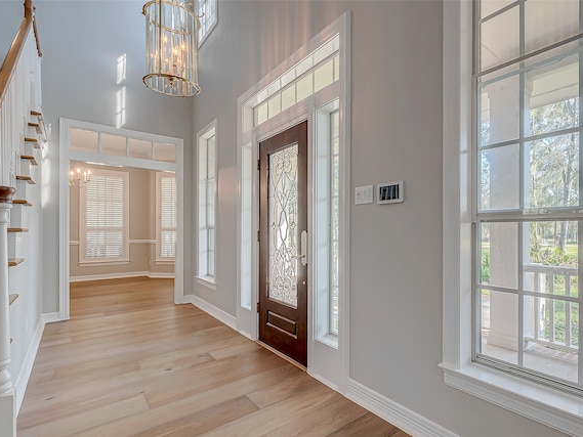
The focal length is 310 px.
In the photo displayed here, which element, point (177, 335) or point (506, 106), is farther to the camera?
point (177, 335)

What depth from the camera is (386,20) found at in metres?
1.95

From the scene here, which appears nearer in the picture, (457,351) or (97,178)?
(457,351)

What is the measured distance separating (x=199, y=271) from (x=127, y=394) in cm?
264

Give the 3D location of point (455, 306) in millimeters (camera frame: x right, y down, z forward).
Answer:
(831, 447, 1600)

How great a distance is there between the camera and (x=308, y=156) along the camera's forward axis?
101 inches

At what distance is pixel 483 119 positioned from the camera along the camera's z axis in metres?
1.62

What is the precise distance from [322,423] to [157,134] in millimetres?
4411

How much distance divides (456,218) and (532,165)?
401mm

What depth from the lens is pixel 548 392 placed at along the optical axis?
136 cm

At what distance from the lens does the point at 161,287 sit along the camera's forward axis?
20.2 ft

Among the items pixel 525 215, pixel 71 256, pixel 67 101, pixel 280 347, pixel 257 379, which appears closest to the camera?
pixel 525 215

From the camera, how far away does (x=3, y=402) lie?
1179mm

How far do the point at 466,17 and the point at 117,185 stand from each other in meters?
7.41

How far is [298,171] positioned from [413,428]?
196 centimetres

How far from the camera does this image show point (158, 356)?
2867 millimetres

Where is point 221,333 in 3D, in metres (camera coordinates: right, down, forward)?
(-0.78, 1.28, 3.50)

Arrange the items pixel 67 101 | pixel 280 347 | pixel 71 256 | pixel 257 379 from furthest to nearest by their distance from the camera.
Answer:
pixel 71 256 > pixel 67 101 > pixel 280 347 > pixel 257 379

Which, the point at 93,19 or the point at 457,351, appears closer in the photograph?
the point at 457,351

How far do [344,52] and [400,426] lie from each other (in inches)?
95.4

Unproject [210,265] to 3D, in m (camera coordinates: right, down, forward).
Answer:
(-1.23, 0.72, 4.78)

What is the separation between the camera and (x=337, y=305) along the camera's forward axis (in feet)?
8.21

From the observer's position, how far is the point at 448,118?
1639 millimetres
